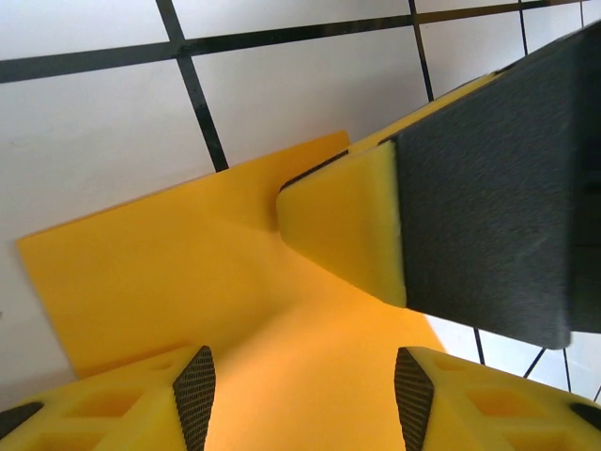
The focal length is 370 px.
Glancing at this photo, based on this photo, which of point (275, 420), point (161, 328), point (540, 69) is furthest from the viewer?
point (275, 420)

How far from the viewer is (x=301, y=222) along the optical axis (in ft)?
0.306

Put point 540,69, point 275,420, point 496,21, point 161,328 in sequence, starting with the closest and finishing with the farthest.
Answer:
point 540,69 → point 161,328 → point 275,420 → point 496,21

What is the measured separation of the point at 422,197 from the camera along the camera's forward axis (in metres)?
0.071

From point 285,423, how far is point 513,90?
4.10 inches

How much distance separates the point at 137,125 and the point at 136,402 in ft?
0.191

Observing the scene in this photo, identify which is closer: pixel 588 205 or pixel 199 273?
pixel 588 205

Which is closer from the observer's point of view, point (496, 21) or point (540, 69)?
point (540, 69)

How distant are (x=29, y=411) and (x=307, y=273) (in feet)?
0.242

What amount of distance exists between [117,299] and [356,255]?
0.177 ft

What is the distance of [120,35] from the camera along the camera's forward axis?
3.21 inches

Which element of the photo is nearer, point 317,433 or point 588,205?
point 588,205

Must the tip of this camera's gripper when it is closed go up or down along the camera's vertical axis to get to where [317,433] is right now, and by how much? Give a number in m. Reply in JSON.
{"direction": "down", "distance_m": 0.032}

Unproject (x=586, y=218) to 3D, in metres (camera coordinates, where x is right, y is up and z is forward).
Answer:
(0.052, 0.002, 0.067)

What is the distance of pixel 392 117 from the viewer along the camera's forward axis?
13.8 cm

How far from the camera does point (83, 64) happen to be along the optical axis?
7.7 cm

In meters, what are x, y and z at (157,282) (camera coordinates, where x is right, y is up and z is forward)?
(-0.034, -0.013, 0.088)

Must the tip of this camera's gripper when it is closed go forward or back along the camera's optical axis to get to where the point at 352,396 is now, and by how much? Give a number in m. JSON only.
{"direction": "forward", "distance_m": 0.035}

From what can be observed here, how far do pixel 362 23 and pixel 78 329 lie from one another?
12.5 centimetres

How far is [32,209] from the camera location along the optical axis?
0.239 ft

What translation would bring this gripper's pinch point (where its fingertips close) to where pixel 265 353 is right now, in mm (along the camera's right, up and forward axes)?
(-11, -2, 13)

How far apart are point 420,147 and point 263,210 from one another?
5.0 centimetres

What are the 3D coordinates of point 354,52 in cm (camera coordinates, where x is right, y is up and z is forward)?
(1.9, 5.9, 12.5)

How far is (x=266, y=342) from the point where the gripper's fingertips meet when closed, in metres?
0.017

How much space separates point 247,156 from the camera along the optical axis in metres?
0.102

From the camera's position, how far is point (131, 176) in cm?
8.4

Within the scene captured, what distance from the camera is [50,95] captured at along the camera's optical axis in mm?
74
